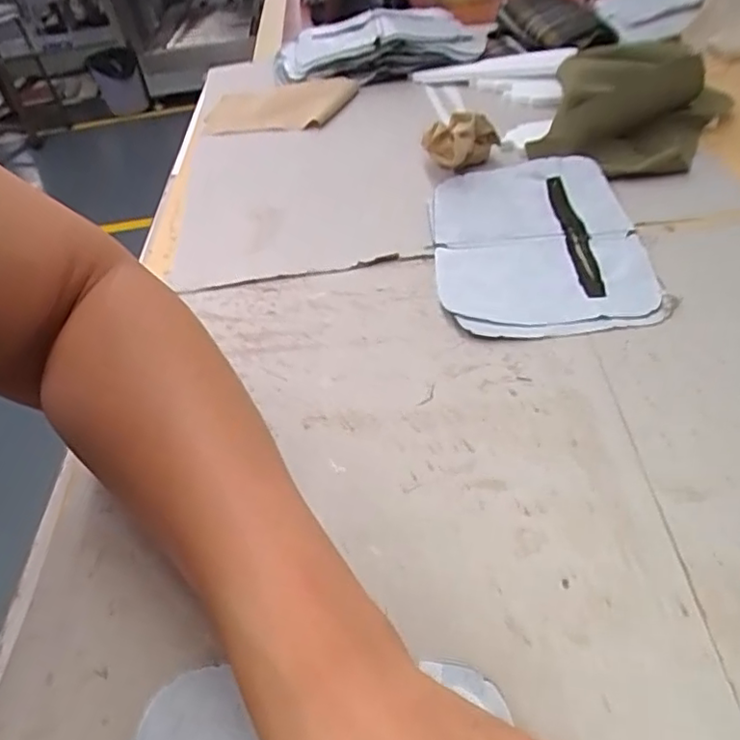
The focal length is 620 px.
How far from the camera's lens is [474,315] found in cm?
37.7

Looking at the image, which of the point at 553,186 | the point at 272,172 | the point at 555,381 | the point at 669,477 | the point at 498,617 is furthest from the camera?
the point at 272,172

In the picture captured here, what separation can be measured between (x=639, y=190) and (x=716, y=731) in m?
0.399

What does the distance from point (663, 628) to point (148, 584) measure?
0.683 feet

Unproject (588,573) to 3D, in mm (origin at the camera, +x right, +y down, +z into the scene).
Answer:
(88, 83, 252)

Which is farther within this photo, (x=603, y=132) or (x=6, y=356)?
(x=603, y=132)

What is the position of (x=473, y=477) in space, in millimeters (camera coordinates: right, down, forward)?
(49, 50, 293)

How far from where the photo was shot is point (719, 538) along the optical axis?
256mm

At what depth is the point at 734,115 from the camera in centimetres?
52.5

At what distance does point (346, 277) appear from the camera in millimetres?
427

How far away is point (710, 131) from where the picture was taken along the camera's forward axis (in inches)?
20.28

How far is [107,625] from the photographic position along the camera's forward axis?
9.99 inches

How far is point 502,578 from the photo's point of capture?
0.831 ft

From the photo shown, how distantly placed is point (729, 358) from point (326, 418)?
8.53 inches

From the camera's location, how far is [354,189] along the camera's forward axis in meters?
0.648

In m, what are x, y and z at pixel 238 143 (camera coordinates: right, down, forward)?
(-0.151, -0.261, 0.715)

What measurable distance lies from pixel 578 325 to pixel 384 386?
0.394 feet

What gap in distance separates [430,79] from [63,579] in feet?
2.039

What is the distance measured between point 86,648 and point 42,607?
0.029 meters

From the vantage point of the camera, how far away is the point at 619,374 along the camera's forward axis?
0.337m

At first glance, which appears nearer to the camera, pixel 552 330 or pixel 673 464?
pixel 673 464

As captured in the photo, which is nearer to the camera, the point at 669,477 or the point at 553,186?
the point at 669,477

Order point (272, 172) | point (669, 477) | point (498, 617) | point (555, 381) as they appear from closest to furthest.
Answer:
point (498, 617) → point (669, 477) → point (555, 381) → point (272, 172)
